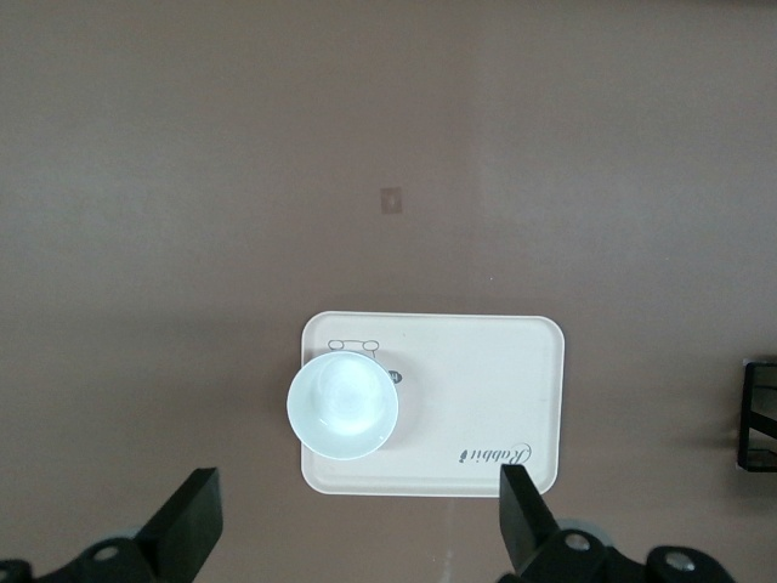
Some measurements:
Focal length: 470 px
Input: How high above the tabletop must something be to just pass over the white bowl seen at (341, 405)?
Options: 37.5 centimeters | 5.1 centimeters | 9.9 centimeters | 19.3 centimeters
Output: 5.1 centimeters
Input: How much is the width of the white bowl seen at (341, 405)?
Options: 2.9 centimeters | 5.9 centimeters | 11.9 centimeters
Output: 11.9 centimeters
